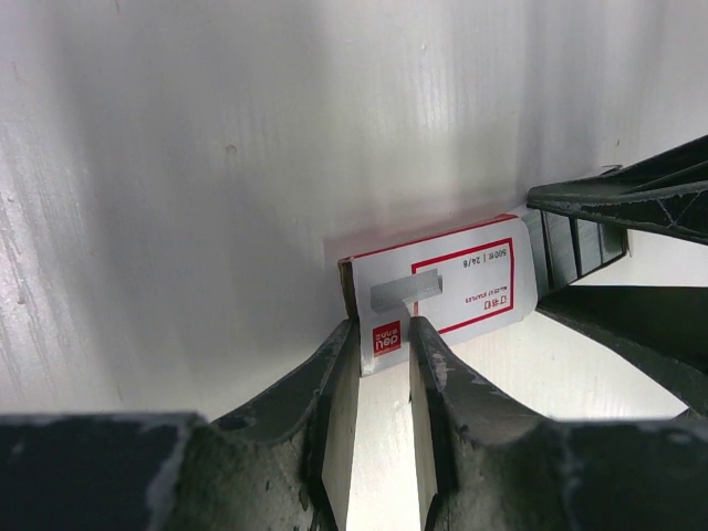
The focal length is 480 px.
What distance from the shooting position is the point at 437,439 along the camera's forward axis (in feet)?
0.249

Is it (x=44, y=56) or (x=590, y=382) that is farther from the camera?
(x=590, y=382)

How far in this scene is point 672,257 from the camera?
23.0 cm

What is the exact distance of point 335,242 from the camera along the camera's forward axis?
139 millimetres

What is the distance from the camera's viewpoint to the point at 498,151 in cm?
16.1

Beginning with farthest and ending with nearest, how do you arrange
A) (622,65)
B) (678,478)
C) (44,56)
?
(622,65) → (44,56) → (678,478)

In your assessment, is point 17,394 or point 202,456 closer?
point 202,456

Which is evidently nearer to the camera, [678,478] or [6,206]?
[678,478]

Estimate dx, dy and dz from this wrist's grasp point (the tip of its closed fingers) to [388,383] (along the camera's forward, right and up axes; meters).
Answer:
(0.012, 0.003, -0.021)

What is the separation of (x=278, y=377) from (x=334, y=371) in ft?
0.150

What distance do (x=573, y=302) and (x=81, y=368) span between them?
150mm

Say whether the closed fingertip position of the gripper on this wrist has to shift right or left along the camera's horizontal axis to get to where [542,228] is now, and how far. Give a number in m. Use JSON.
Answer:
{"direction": "right", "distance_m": 0.061}

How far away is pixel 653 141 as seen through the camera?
201 mm

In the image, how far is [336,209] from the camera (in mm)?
137

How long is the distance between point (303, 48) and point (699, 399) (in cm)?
14.2

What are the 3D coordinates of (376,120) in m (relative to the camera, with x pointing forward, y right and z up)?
(0.137, 0.007, 0.042)

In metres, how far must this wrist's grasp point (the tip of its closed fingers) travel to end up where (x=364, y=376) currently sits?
0.016

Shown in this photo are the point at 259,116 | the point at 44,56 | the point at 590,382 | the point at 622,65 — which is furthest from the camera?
the point at 590,382

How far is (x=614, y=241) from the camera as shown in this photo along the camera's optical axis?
189 millimetres

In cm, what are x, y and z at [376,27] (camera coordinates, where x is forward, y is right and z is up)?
(13.0, 0.6, 6.5)

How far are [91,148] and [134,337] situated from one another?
45 mm

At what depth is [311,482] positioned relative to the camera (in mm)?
68

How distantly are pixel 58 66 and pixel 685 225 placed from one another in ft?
0.488

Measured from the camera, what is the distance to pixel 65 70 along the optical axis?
0.101 metres

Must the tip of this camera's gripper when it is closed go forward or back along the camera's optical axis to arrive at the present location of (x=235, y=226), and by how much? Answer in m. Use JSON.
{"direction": "back", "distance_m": 0.024}

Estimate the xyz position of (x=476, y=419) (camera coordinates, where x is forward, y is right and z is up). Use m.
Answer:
(0.071, 0.019, -0.023)

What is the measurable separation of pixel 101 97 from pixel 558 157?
14.8cm
